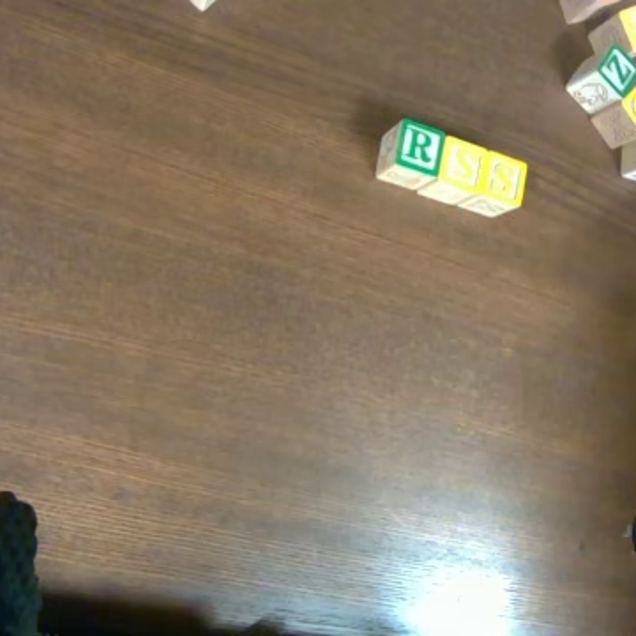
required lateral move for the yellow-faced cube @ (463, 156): right
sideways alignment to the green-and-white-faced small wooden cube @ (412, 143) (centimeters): 5.9 to the right
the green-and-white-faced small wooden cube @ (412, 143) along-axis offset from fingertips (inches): 11.4
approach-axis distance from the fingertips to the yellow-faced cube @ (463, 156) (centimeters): 29.5
